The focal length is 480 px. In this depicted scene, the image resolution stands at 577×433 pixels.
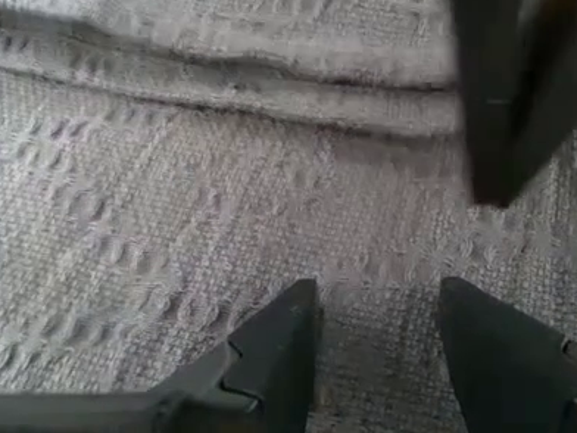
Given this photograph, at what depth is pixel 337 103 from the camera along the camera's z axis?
0.446ft

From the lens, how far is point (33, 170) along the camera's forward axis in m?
0.143

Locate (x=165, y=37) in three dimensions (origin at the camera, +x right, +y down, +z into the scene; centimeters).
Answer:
(-3.7, -5.4, 14.9)

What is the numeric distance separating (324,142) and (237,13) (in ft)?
0.164

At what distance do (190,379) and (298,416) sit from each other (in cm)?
2.6

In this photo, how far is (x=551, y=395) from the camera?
0.058m

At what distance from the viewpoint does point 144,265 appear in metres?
0.124

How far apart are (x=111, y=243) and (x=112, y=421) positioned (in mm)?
98

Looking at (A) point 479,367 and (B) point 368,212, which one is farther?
(B) point 368,212

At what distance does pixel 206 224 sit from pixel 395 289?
51mm

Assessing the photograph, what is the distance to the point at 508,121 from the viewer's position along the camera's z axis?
0.088m

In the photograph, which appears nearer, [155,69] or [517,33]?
[517,33]

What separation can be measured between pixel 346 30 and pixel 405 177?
50mm

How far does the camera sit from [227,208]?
5.06 inches

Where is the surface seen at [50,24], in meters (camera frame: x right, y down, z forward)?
(-0.074, -0.061, 0.159)

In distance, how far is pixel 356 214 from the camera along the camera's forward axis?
0.122 m

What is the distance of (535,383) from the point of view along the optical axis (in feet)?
0.205

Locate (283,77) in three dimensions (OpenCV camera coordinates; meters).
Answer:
(-0.001, -0.041, 0.143)

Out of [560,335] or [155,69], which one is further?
[155,69]

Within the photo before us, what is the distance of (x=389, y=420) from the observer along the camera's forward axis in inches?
3.92

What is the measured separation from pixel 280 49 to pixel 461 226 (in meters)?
0.074
